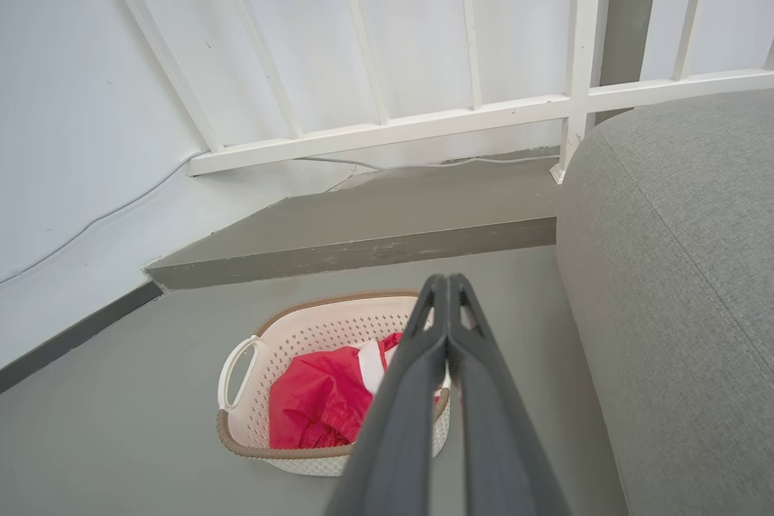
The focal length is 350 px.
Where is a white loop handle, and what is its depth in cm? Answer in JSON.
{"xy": [254, 341], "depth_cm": 49.5}
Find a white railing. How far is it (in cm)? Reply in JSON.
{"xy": [585, 99], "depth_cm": 70.1}
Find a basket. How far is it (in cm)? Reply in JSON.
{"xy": [330, 323], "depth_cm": 55.7}
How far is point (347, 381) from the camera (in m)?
0.498
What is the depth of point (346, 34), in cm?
84.5
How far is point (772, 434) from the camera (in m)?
0.175
